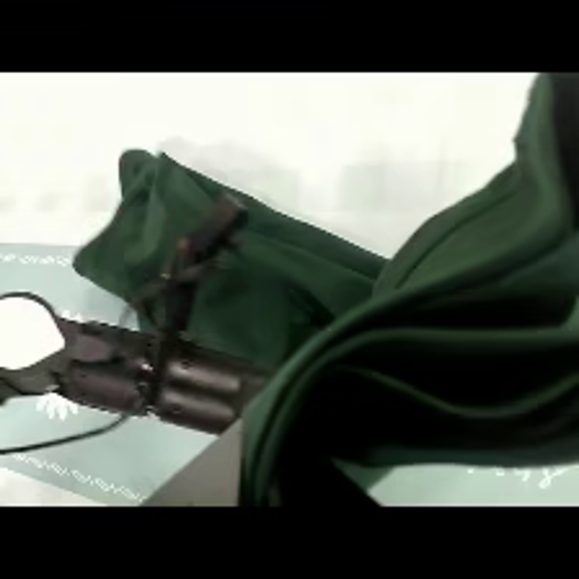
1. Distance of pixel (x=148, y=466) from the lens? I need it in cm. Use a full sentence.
Pixel (x=148, y=466) sits 57.6 centimeters from the camera.
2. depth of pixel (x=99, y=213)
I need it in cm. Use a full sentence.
Pixel (x=99, y=213) appears at a camera distance of 62.8 centimeters.
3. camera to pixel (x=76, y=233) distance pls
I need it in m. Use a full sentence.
From the viewpoint of this photo, pixel (x=76, y=233) is 0.645 meters away.
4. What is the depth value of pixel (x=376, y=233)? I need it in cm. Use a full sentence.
Looking through the camera, pixel (x=376, y=233) is about 47.0 centimeters away.
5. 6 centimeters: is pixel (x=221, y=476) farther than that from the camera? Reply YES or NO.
YES
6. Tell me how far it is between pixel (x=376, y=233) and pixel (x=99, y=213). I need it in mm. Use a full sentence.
The estimated distance from pixel (x=99, y=213) to pixel (x=376, y=233) is 308 millimeters.
